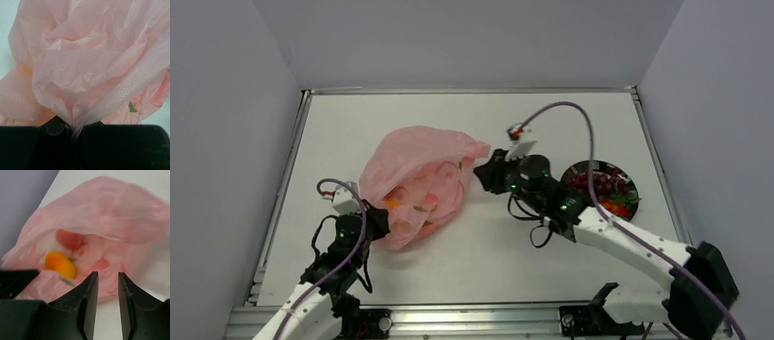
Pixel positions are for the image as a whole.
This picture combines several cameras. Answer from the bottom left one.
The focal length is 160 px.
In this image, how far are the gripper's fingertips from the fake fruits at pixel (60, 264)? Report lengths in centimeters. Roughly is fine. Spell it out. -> twenty-seven centimetres
